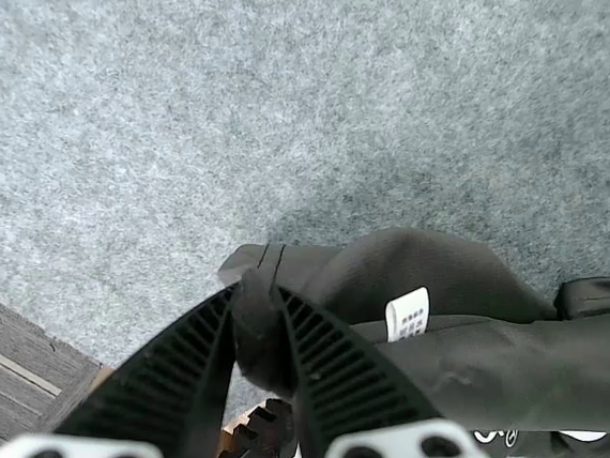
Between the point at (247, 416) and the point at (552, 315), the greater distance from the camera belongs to the point at (247, 416).
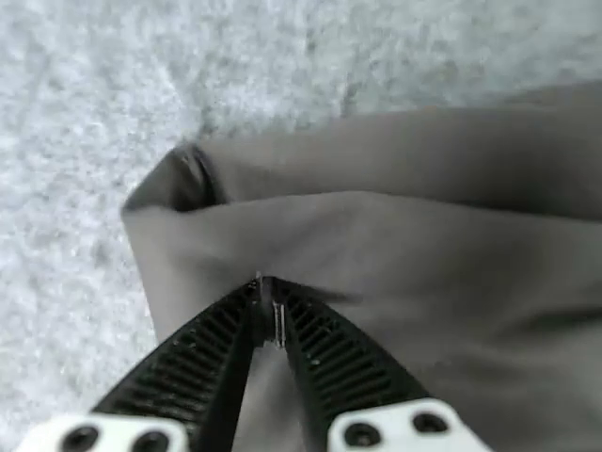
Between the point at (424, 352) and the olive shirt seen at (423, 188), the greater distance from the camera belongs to the point at (424, 352).
